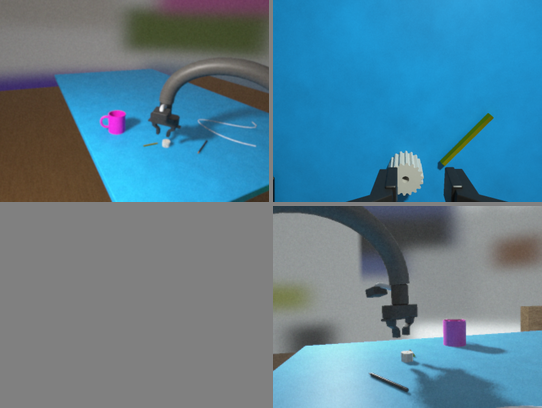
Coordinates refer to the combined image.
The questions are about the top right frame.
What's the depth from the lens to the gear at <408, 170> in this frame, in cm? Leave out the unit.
16.1
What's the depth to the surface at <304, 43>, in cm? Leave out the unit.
15.8
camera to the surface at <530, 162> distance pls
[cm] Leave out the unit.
18.7
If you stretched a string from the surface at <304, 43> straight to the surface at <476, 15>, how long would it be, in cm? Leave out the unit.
14.3
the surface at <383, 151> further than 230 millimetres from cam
No
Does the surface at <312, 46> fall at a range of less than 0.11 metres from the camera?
No
